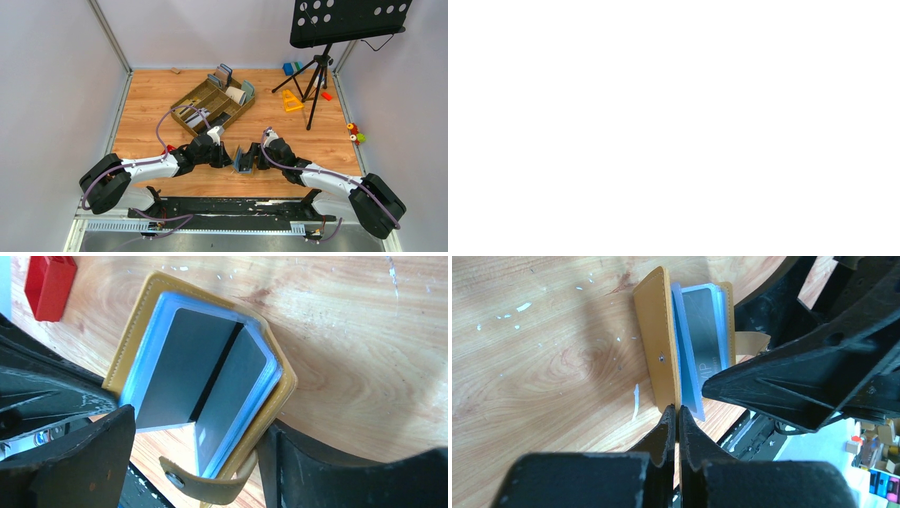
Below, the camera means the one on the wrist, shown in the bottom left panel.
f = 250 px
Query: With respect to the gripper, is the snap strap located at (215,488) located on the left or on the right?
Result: Pretty sure it's right.
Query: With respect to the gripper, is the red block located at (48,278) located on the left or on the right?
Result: Pretty sure it's left.
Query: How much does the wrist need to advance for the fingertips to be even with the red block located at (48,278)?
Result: It's 8.6 in.
